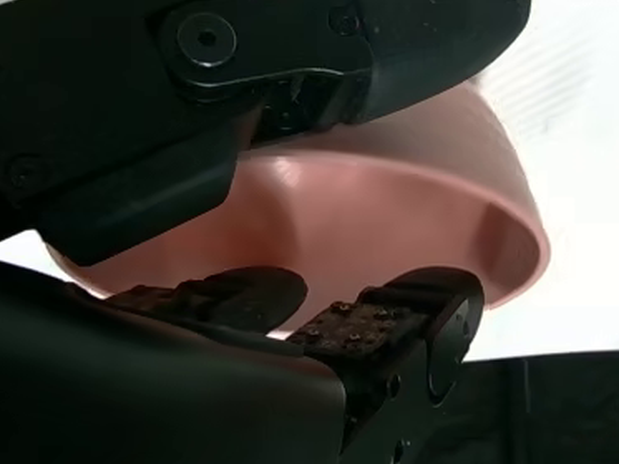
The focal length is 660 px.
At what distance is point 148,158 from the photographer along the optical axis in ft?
0.264

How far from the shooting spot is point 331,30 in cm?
8.7

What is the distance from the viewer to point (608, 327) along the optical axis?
0.419 metres

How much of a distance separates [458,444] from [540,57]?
721 mm

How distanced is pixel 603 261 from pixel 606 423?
1.907 ft

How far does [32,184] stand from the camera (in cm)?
7.4

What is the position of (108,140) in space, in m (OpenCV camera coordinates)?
(-0.023, -0.011, 0.077)

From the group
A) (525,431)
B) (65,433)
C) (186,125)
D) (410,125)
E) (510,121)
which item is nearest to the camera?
(65,433)

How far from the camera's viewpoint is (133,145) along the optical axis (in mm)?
78

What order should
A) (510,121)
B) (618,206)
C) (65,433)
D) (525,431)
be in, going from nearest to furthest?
1. (65,433)
2. (510,121)
3. (618,206)
4. (525,431)

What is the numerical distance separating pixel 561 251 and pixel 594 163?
0.084m

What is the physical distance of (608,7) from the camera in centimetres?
15.7

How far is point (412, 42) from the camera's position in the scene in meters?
0.092

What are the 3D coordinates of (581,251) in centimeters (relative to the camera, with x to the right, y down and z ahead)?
(12.8, 0.9, 30.0)

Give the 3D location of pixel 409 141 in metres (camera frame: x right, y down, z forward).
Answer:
(0.020, -0.018, 0.132)

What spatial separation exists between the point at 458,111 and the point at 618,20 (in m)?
0.055

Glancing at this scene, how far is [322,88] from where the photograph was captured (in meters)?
0.091

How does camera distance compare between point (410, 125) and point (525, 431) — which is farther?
point (525, 431)

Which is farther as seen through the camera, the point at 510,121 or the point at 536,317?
the point at 536,317

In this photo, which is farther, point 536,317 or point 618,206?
point 536,317

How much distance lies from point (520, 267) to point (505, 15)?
0.097 meters

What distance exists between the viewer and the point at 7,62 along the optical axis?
7.6 centimetres
